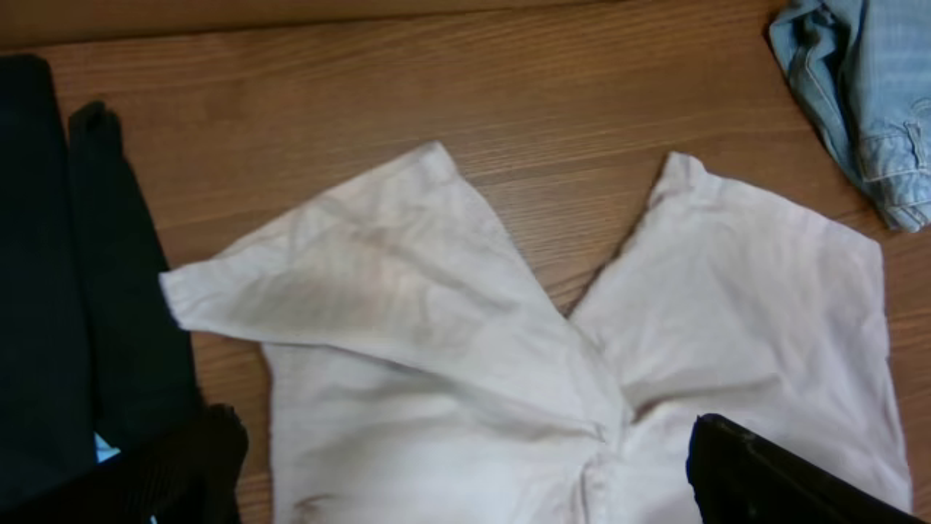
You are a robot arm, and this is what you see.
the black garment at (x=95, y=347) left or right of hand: left
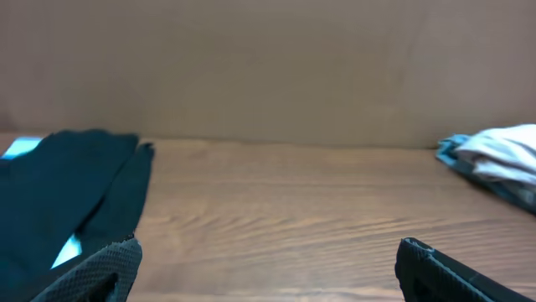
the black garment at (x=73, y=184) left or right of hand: left
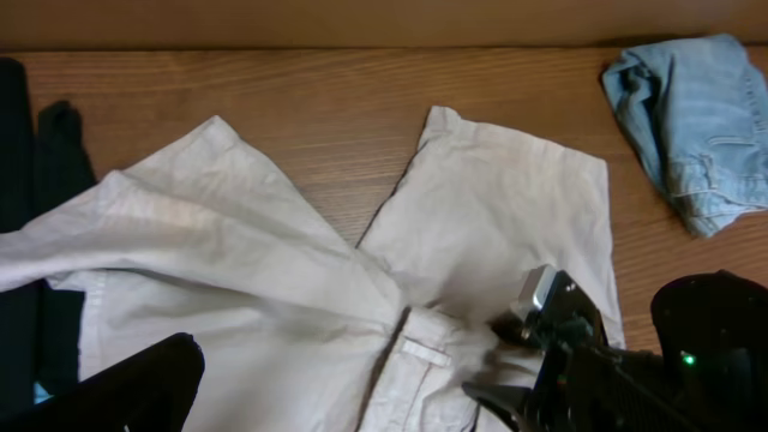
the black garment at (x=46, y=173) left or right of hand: left
